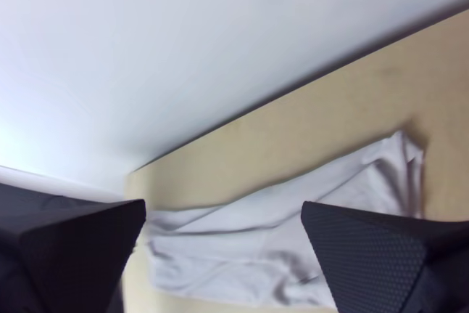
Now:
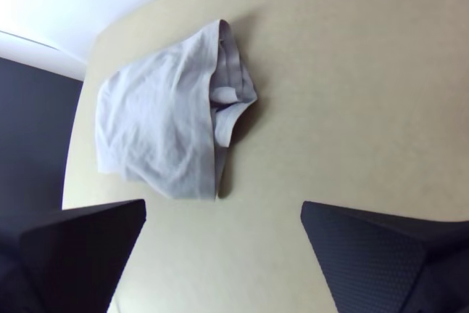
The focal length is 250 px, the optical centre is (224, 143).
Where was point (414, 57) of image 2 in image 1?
[365, 196]
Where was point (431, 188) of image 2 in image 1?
hidden
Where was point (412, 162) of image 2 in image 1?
hidden
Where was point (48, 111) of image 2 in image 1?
hidden
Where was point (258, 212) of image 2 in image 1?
out of view
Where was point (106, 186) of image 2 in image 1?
[171, 307]
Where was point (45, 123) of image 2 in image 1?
hidden
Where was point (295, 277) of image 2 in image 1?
out of view
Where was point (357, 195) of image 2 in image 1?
hidden
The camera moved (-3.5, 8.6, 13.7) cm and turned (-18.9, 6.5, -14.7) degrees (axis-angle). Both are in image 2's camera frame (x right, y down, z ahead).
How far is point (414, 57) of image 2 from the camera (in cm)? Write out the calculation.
Match in image 1: (365, 196)
Lens distortion: too large to triangulate
Depth: about 16.3 cm
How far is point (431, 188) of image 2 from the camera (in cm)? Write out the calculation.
Match in image 1: hidden, so can't triangulate
Depth: about 14.5 cm
